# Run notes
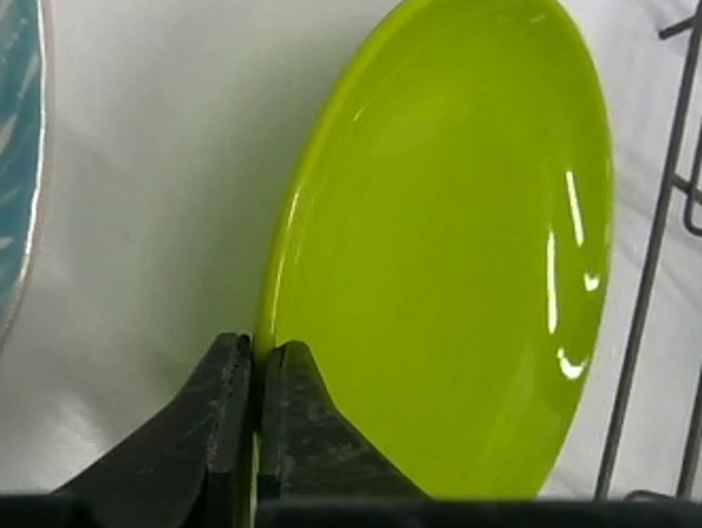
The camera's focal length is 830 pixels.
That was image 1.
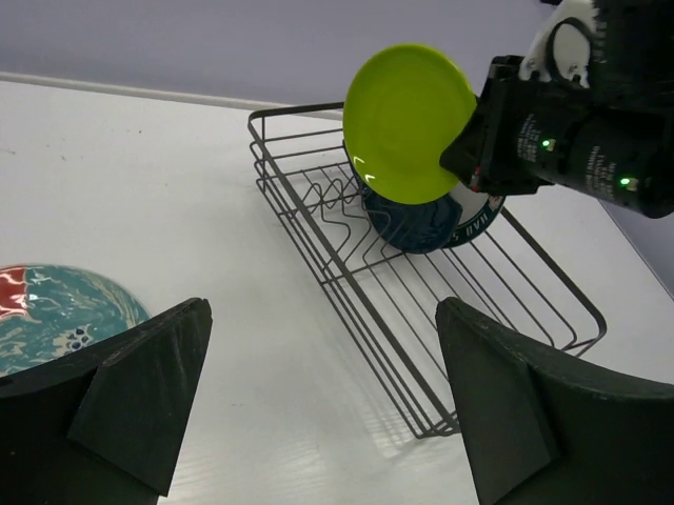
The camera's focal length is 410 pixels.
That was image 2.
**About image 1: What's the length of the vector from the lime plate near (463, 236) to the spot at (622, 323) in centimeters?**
10.0

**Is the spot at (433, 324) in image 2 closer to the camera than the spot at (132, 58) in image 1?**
No

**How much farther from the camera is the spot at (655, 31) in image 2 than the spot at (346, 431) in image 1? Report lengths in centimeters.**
8.1

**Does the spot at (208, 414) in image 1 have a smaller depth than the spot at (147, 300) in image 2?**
Yes

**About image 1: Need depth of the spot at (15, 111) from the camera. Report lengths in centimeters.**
13.6

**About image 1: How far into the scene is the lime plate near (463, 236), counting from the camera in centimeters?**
21.1

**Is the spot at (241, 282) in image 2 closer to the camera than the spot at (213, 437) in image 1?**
No

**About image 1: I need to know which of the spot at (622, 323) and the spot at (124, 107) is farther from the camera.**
spot at (622, 323)

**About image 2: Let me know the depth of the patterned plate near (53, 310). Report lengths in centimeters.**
36.9

